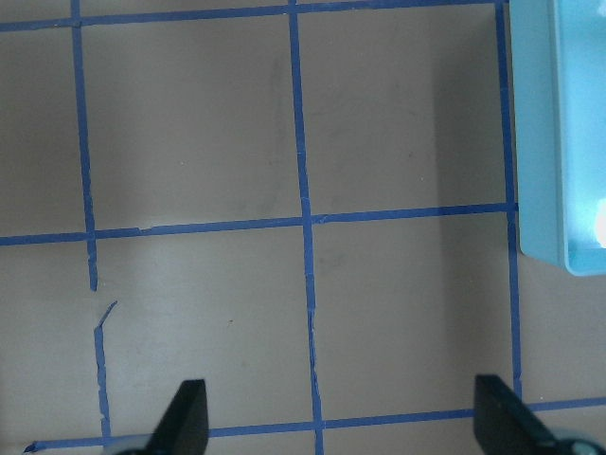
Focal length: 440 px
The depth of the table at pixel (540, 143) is forty-five centimetres.
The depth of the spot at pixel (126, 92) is fifty centimetres.
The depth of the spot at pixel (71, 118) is fifty centimetres.
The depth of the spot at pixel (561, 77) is forty-one centimetres.
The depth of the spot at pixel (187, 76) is fifty centimetres.
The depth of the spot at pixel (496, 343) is fifty-two centimetres.
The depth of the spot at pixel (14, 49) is forty-nine centimetres.
